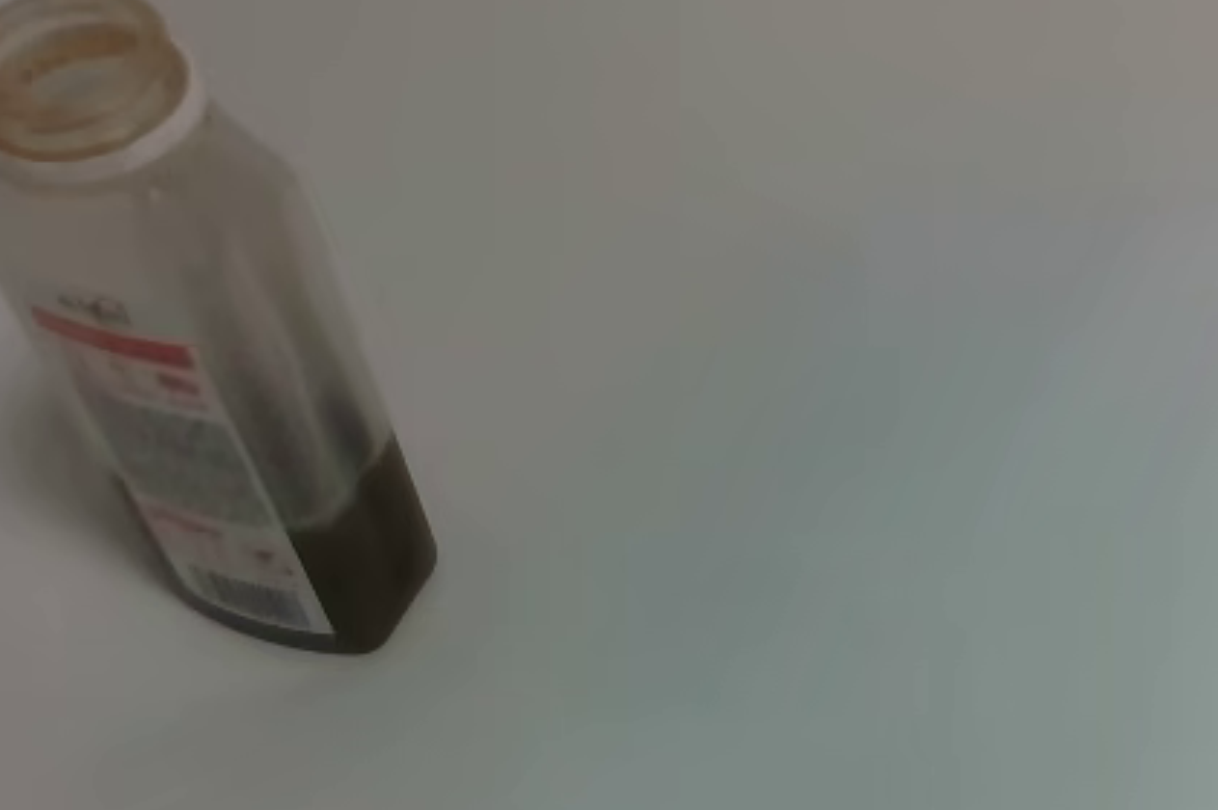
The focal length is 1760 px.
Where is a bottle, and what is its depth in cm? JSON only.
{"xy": [148, 238], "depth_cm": 32.5}
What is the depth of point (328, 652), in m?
0.43
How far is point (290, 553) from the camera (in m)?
0.40
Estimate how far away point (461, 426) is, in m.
0.47
